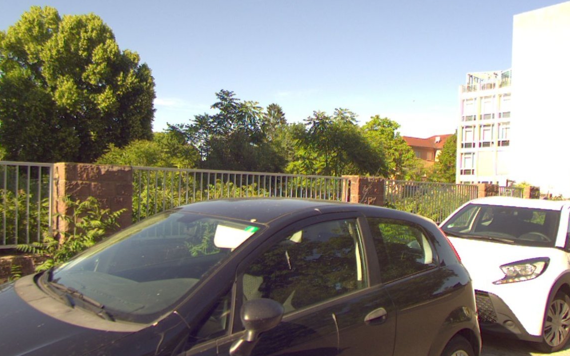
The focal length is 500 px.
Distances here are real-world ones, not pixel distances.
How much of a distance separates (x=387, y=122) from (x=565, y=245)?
73.2m

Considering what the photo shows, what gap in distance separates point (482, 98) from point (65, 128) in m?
53.7

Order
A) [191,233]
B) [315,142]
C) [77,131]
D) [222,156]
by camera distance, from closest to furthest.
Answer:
[191,233]
[222,156]
[315,142]
[77,131]

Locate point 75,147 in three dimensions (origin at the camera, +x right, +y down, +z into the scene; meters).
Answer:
(-20.15, -2.85, 46.00)

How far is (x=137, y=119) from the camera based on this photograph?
4986 cm

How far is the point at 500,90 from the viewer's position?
2704 inches

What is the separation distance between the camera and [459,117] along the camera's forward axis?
71.8 metres

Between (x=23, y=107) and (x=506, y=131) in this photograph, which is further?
(x=506, y=131)

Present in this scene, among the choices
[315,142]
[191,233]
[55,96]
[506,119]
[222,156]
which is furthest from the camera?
[506,119]

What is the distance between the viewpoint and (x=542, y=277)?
514 cm

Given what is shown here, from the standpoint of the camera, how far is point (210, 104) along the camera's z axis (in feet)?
84.0

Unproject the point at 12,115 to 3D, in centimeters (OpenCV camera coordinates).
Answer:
(-2673, -596, 4642)

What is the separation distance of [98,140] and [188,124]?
25444 mm

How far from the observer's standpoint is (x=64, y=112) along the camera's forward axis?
1990 inches

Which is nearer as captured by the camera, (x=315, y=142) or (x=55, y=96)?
(x=315, y=142)

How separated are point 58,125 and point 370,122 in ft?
152

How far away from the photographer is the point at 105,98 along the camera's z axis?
153 feet

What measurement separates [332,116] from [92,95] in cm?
3088

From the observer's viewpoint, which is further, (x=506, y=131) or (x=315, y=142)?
(x=506, y=131)

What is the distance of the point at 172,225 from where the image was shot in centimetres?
287

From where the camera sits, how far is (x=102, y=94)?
46.8 metres

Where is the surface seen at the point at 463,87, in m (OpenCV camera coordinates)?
(24.50, -11.96, 72.12)

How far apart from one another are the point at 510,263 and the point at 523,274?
16 centimetres
